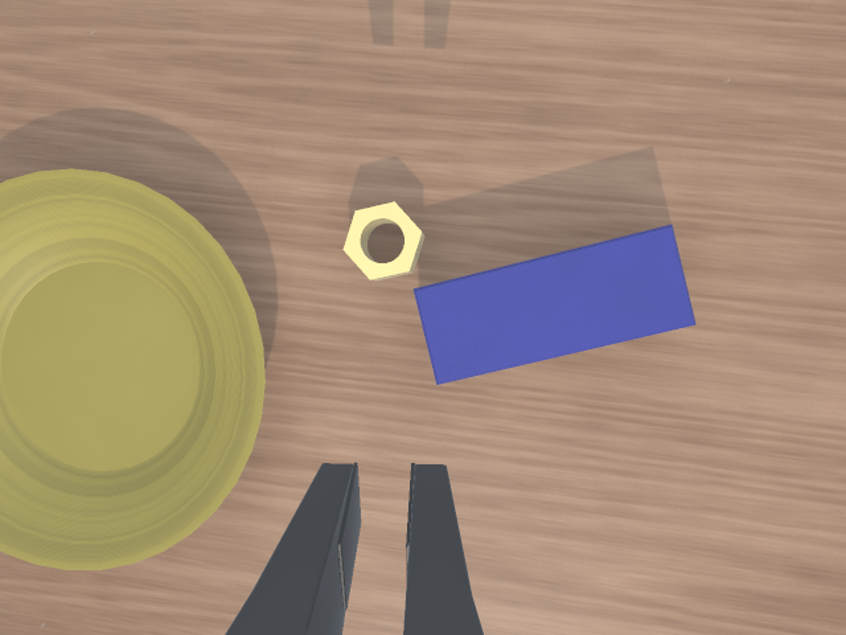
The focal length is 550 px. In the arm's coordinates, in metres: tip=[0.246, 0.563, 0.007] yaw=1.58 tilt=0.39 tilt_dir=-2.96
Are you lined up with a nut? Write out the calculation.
Nut: at (362, 234)
Going straight down, the gripper lands at: (426, 403)
Offset right in the picture ≈ -0.022 m
Offset up in the picture ≈ 0.064 m
Picture right, in the arm's axes = (cos(yaw), sin(yaw)) = (cos(1.58), sin(1.58)) = (-0.009, 1.000)
Picture up, in the arm's axes = (-sin(yaw), cos(yaw)) = (-1.000, -0.009)
Move = offset right × picture right + offset up × picture up = -0.022 × (-0.009, 1.000) + 0.064 × (-1.000, -0.009) = (-0.064, -0.023) m
Goal = tip + move = (0.246, 0.563) + (-0.064, -0.023) = (0.182, 0.540) m
Distance to move = √((-0.064)² + (-0.023)²) = 0.068 m
Lined up (within 0.02 m)? 0.068 ≥ 0.02, so no
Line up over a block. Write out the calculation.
Block: at (555, 304)
Going straight down, the gripper lands at: (426, 403)
Offset right in the picture ≈ 0.046 m
Offset up in the picture ≈ 0.039 m
Picture right, in the arm's axes = (cos(yaw), sin(yaw)) = (cos(1.58), sin(1.58)) = (-0.009, 1.000)
Picture up, in the arm's axes = (-sin(yaw), cos(yaw)) = (-1.000, -0.009)
Move = offset right × picture right + offset up × picture up = 0.046 × (-0.009, 1.000) + 0.039 × (-1.000, -0.009) = (-0.039, 0.046) m
Goal = tip + move = (0.246, 0.563) + (-0.039, 0.046) = (0.207, 0.609) m
Distance to move = √((-0.039)² + 0.046²) = 0.060 m
Already lined up (within 0.02 m)? 0.060 ≥ 0.02, so no
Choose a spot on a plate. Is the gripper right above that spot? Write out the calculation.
Plate: at (116, 371)
Going straight down, the gripper lands at: (426, 403)
Offset right in the picture ≈ -0.124 m
Offset up in the picture ≈ 0.011 m
Picture right, in the arm's axes = (cos(yaw), sin(yaw)) = (cos(1.58), sin(1.58)) = (-0.009, 1.000)
Picture up, in the arm's axes = (-sin(yaw), cos(yaw)) = (-1.000, -0.009)
Move = offset right × picture right + offset up × picture up = -0.124 × (-0.009, 1.000) + 0.011 × (-1.000, -0.009) = (-0.010, -0.124) m
Goal = tip + move = (0.246, 0.563) + (-0.010, -0.124) = (0.236, 0.439) m
Distance to move = √((-0.010)² + (-0.124)²) = 0.124 m
Lined up (within 0.02 m)? 0.124 ≥ 0.02, so no
